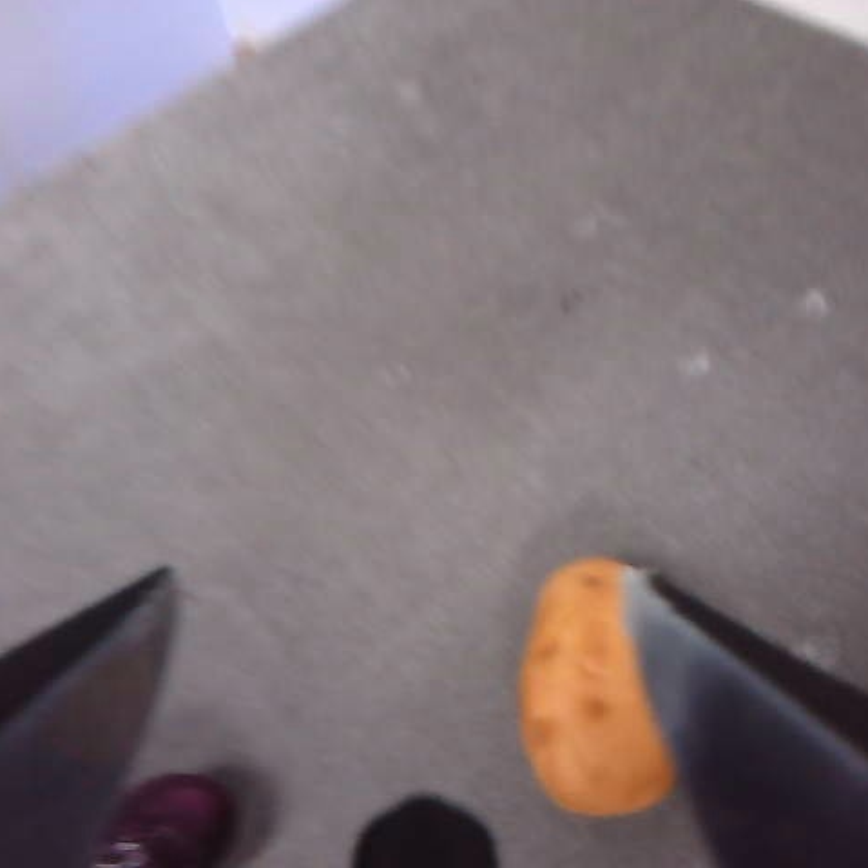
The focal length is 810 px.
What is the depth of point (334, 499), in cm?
39.6
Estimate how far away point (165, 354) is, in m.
0.462
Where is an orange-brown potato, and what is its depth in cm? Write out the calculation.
Location: (591, 694)
Endpoints: (556, 569), (611, 814)
Apparent size = √((611 - 556)² + (814 - 569)²) = 251 px
Real size ≈ 8.6 cm
Distance = focal length × real size / apparent size = 810 × 8.6 / 251 = 27.8 cm
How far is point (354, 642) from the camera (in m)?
0.357
